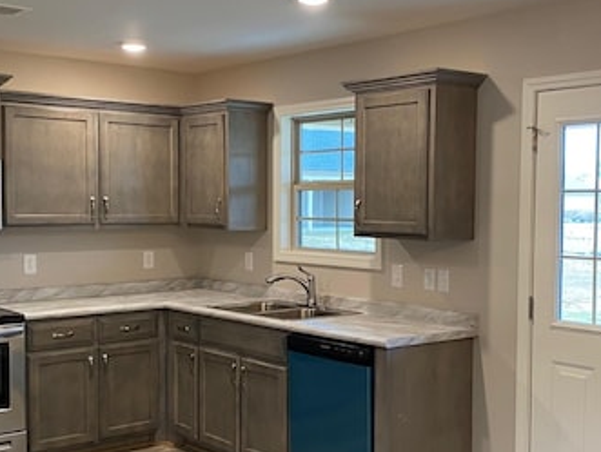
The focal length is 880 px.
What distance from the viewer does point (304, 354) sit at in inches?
172

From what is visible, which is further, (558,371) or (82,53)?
(82,53)

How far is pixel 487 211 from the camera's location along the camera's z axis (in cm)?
428

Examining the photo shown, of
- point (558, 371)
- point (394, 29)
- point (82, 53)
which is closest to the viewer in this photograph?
point (558, 371)

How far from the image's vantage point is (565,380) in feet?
13.0

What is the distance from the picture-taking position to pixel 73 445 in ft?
16.7

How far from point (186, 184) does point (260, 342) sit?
1.63 meters

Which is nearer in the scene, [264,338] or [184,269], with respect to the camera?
[264,338]

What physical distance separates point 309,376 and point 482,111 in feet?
5.10

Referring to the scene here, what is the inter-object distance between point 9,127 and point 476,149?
2.75 meters

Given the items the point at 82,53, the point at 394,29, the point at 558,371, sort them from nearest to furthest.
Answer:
1. the point at 558,371
2. the point at 394,29
3. the point at 82,53

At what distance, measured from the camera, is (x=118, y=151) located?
5.71m

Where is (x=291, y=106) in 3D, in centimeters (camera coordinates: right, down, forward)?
(-6, -74, 550)

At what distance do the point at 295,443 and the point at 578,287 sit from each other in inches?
63.8

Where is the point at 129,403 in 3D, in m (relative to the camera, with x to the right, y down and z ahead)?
(-1.04, 1.08, 5.30)

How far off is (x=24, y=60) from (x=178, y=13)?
1616 millimetres

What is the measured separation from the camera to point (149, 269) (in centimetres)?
616

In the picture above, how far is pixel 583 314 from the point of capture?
389 cm

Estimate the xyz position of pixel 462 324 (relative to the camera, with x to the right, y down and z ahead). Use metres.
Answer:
(0.81, 0.49, 4.36)

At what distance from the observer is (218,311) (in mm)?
5026

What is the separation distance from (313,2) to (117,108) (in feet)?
6.69

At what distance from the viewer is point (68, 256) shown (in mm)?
5750
